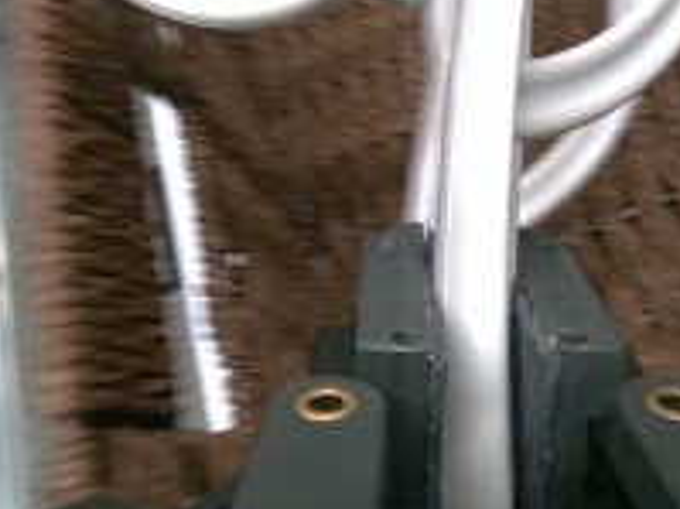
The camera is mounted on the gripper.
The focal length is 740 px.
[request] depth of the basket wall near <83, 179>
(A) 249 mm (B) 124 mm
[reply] (B)
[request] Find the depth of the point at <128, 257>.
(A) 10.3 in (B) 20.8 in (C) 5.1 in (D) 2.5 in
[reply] (C)
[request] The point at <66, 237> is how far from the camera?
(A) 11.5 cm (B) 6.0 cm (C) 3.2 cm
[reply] (A)
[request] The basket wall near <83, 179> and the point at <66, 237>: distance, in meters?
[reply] 0.013 m
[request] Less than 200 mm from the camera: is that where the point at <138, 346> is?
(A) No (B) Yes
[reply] (B)
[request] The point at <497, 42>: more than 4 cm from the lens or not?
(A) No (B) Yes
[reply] (B)
